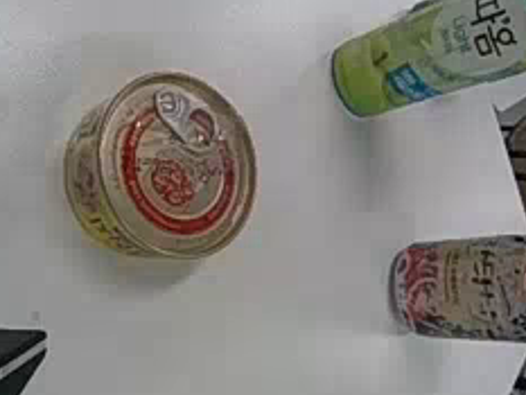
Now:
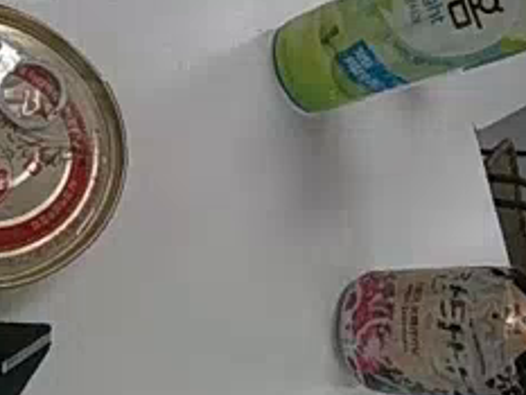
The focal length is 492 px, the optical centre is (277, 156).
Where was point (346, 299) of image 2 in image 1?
[398, 264]
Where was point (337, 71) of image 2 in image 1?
[387, 86]
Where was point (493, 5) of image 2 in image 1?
[509, 39]
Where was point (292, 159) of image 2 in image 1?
[351, 156]
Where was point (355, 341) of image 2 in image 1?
[407, 297]
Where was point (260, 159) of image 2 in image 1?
[328, 158]
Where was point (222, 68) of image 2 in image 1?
[297, 89]
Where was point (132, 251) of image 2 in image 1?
[250, 232]
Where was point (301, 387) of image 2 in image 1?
[368, 331]
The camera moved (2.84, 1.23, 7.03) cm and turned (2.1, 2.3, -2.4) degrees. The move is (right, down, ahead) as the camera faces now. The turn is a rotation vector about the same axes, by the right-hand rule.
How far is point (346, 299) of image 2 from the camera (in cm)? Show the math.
Same point in image 1: (398, 264)
Lens distortion: small
Corrected for the turn = (398, 264) rotated by (-2.1, -2.3, 2.4) degrees = (373, 287)
Shift in x = 373 - 346 = 27 px
Pixels from centre = 373 - 277 = 96 px
Depth = (focal length * move right - pixels from centre * move ahead) / shift = (492 * 2.84 - 96 * 7.03) / 27 = (1397.28 - 674.88) / 27 = 722.4 / 27 = 26.8 cm
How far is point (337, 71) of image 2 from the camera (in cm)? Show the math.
Same point in image 1: (387, 86)
Lens distortion: small
Corrected for the turn = (387, 86) rotated by (-2.1, -2.3, 2.4) degrees = (368, 109)
Shift in y = 109 - 71 = 38 px
Pixels from centre = 109 - 156 = -47 px
Depth = (focal length * move down - pixels from centre * move ahead) / shift = (492 * 1.23 - (-47) * 7.03) / 38 = (605.16 - (-330.41)) / 38 = 935.57 / 38 = 24.6 cm
